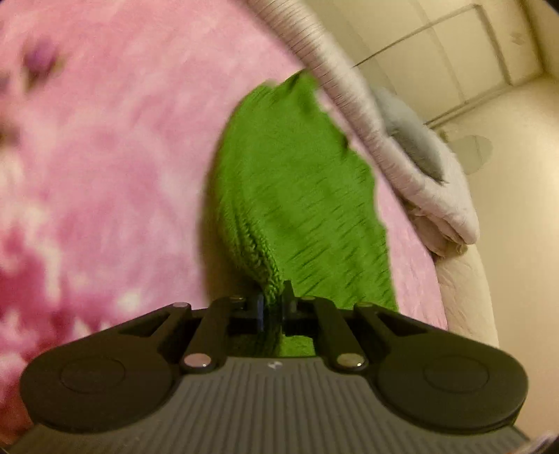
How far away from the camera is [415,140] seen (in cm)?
83.8

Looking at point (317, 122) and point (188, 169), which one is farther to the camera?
point (317, 122)

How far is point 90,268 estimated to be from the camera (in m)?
0.104

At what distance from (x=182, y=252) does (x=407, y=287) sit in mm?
630

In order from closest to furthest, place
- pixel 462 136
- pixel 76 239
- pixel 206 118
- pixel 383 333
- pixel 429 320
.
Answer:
pixel 383 333, pixel 76 239, pixel 206 118, pixel 429 320, pixel 462 136

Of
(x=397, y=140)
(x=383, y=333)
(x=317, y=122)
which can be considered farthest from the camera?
(x=397, y=140)

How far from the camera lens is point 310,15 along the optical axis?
0.584 metres

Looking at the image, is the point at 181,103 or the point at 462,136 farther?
the point at 462,136

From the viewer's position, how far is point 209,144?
21.7cm

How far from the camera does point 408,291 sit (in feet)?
1.981

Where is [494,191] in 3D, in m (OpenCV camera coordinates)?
(1.511, -0.218, 1.300)

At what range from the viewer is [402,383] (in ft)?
0.154

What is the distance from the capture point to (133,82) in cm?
17.0

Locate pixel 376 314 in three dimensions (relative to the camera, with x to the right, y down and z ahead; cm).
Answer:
(3.7, 3.3, 8.6)

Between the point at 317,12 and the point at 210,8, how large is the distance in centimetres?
166.7

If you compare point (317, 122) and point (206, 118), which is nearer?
point (206, 118)

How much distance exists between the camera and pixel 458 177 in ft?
3.560

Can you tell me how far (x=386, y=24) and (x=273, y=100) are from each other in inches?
76.52

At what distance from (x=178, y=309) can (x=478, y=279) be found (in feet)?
4.806

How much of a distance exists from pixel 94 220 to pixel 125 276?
34 mm

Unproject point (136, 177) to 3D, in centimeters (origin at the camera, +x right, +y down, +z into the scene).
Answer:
(-8.6, -2.9, 14.7)

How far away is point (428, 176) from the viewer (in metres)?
0.915

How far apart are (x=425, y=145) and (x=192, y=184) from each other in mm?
980
